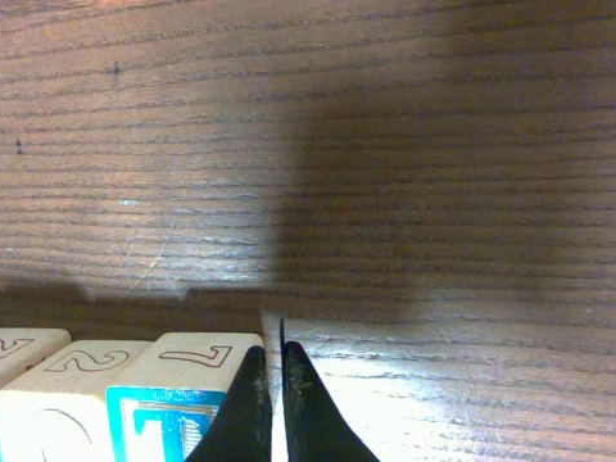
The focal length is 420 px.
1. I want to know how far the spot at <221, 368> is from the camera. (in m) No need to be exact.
0.09 m.
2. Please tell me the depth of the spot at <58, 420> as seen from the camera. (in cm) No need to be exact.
9 cm.
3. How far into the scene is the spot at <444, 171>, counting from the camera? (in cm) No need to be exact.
10 cm.
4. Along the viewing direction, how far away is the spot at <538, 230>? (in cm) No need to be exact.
10 cm.
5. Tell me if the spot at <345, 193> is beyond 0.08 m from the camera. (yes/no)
Yes.
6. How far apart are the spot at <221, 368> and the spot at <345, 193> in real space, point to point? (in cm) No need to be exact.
5 cm.
